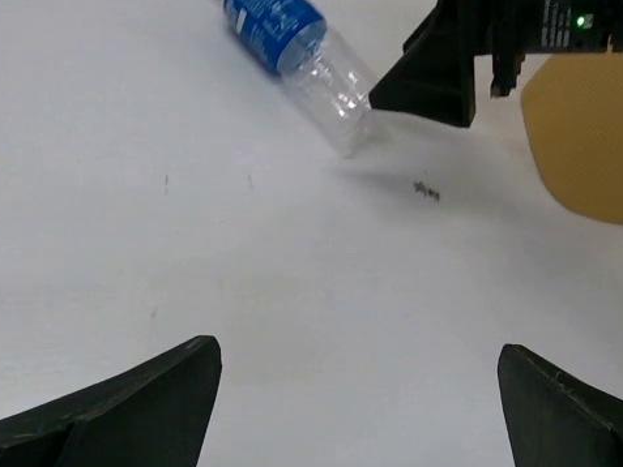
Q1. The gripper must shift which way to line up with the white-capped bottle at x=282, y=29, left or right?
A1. Looks like left.

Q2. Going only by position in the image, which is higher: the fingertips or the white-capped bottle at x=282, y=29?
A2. The white-capped bottle at x=282, y=29 is higher in the image.

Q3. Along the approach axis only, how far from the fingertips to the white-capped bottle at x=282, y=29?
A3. 350 mm along the approach axis.

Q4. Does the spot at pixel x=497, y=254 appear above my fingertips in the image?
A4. Yes.

